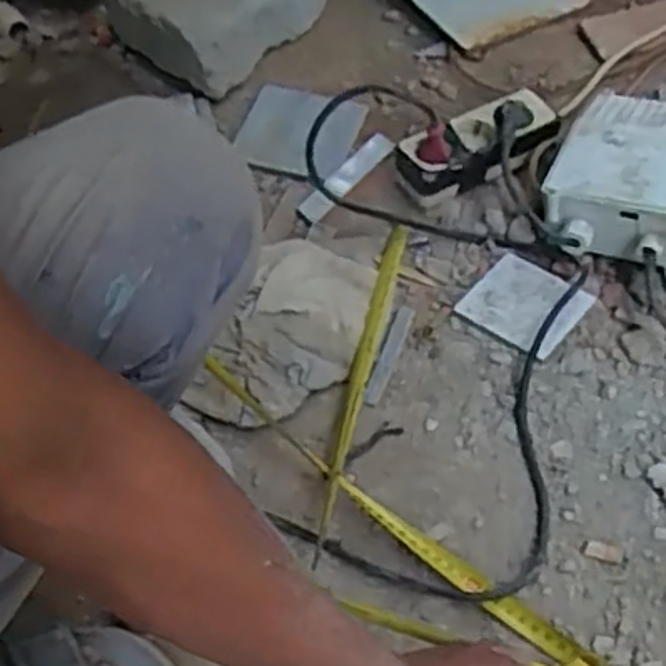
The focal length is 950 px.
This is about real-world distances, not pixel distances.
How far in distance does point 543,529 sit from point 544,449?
0.220 ft

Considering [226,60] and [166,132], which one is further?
[226,60]

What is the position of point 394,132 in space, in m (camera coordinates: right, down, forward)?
(0.062, -0.202, 0.955)

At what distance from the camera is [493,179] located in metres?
0.890

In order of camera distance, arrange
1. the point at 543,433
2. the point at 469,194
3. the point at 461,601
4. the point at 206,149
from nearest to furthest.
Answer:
1. the point at 206,149
2. the point at 461,601
3. the point at 543,433
4. the point at 469,194

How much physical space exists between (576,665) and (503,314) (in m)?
0.311

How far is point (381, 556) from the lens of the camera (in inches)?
26.54

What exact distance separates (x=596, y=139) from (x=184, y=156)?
19.59 inches

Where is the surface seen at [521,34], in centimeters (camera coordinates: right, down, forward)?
(21.2, -33.5, 106.3)

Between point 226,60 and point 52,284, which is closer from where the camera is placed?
point 52,284

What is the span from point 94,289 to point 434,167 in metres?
0.503

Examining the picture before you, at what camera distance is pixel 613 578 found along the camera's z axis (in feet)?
2.172

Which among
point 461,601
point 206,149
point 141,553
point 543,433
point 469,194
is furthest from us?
point 469,194

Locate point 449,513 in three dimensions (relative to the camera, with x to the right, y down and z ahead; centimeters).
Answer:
(8.7, 13.5, 70.3)

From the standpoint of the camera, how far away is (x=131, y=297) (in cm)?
41.6

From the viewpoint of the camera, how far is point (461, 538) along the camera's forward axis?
0.683m

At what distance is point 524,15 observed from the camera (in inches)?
42.92

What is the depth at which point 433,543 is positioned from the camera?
2.202 feet

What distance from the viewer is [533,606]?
64.8 centimetres

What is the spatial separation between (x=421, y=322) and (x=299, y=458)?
0.570ft

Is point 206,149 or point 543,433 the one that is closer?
point 206,149

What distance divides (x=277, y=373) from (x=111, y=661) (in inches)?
9.82

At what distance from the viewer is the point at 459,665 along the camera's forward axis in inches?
19.99
